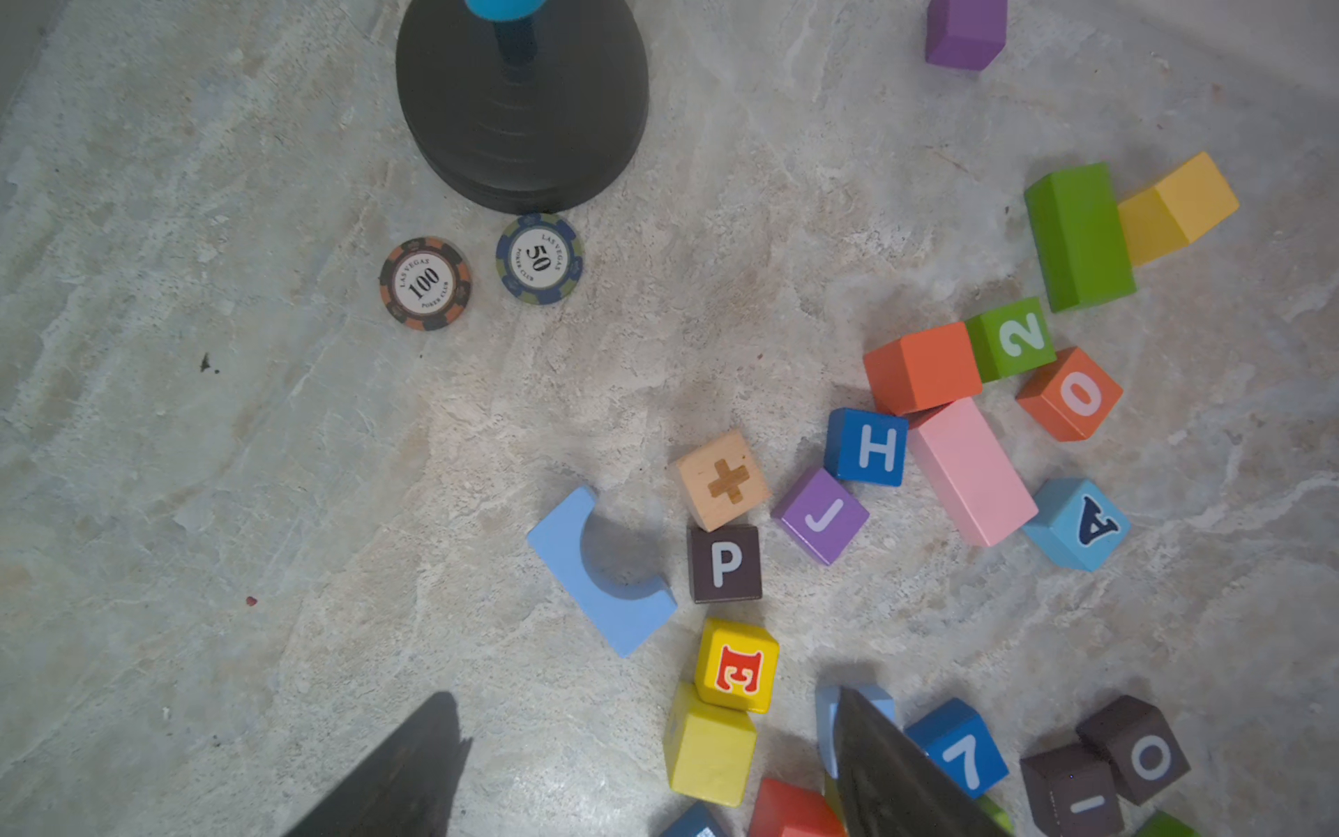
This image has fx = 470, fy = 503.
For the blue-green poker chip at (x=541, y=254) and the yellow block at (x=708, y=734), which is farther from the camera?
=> I think the blue-green poker chip.
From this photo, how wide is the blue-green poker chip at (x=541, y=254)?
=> My estimate is 3.9 cm.
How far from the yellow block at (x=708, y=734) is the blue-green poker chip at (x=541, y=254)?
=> I get 20.2 cm.
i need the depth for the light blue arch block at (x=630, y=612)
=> Roughly 18.1 cm from the viewpoint.
